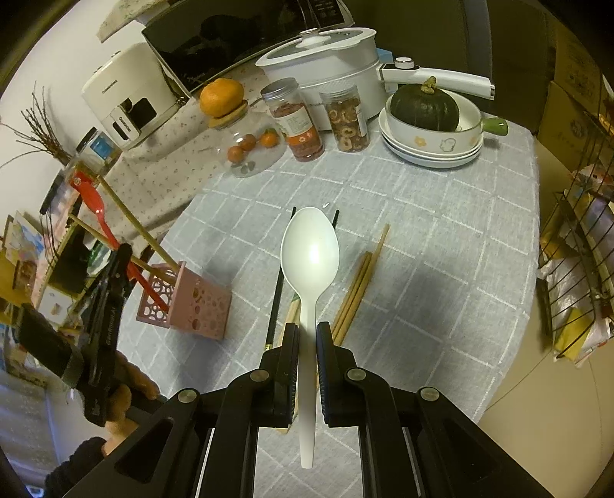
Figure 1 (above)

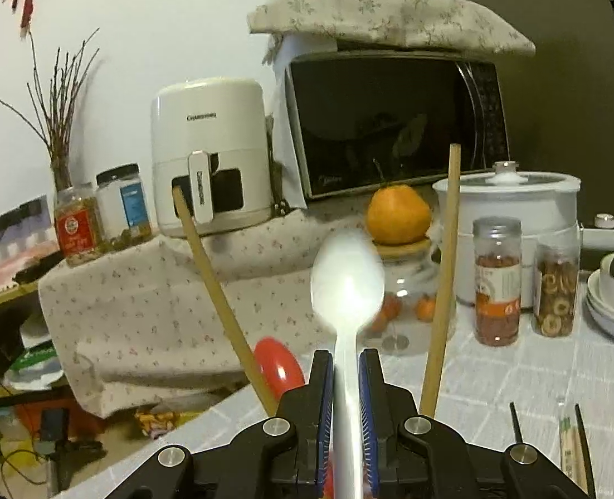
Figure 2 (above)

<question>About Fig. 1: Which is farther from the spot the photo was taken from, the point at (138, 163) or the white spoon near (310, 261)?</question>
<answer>the point at (138, 163)</answer>
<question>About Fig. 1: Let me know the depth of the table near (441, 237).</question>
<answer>25.1 cm</answer>
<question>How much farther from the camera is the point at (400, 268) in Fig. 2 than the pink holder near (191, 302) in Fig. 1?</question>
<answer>14.0 cm</answer>
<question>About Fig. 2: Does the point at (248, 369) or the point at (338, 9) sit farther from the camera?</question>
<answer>the point at (338, 9)</answer>
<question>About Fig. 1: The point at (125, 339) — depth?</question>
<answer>37.0 cm</answer>
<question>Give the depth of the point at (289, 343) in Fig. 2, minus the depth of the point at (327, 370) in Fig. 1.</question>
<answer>53.0 cm</answer>
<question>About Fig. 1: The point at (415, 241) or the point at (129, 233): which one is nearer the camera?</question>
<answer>the point at (415, 241)</answer>
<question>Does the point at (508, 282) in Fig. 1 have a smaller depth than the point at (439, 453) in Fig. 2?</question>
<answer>no</answer>
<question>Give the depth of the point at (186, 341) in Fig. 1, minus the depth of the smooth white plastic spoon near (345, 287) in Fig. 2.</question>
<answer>16.8 cm</answer>
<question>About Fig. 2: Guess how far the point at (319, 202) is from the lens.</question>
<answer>60.6 cm</answer>
